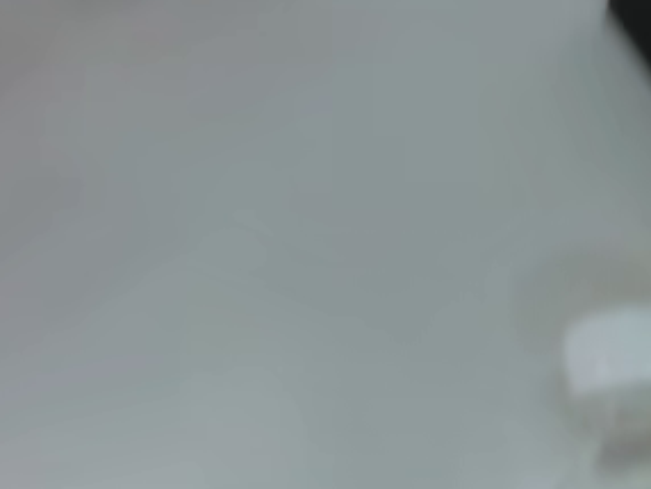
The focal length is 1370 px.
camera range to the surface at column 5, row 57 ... 14.2 in.
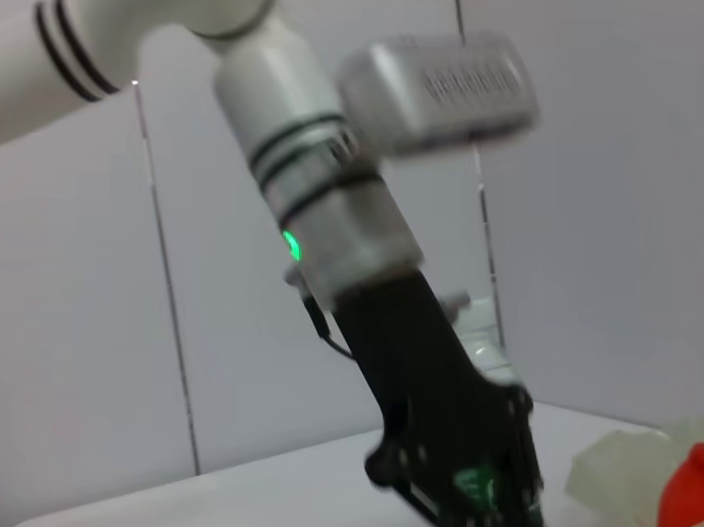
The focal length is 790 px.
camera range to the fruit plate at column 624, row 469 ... 21.5 in.
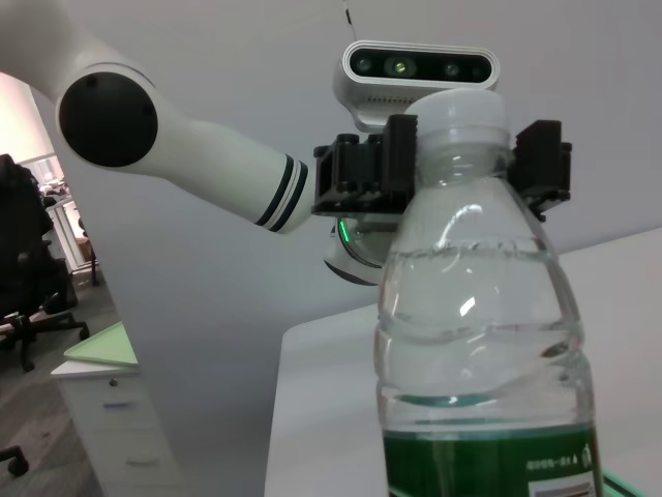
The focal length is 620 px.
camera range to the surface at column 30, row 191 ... 142.1 in.
